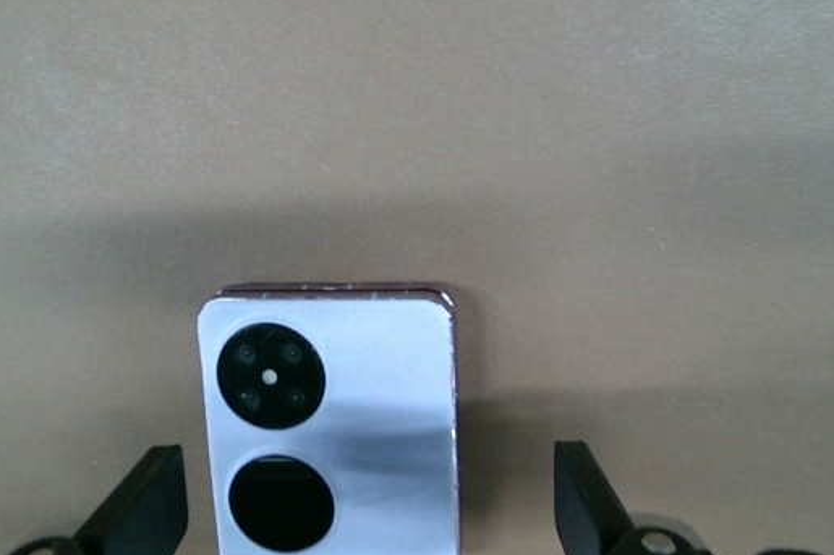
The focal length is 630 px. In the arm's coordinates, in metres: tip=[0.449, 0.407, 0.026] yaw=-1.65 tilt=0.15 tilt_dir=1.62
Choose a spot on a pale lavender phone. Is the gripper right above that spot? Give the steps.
Pale lavender phone: pixel (331, 437)
Where the gripper would land: (373, 448)
Error right in the image ≈ -0.011 m
Error up in the image ≈ 0.003 m
Image right, in the arm's axes = (cos(yaw), sin(yaw)) = (cos(-1.65), sin(-1.65)) = (-0.079, -0.997)
Image up, in the arm's axes = (-sin(yaw), cos(yaw)) = (0.997, -0.079)
Move = error right × image right + error up × image up = -0.011 × (-0.079, -0.997) + 0.003 × (0.997, -0.079) = (0.004, 0.011) m
Goal = tip + move = (0.449, 0.407) + (0.004, 0.011) = (0.453, 0.418) m
Distance to move = √(0.004² + 0.011²) = 0.012 m
Lined up (within 0.02 m)? 0.012 < 0.02, so yes
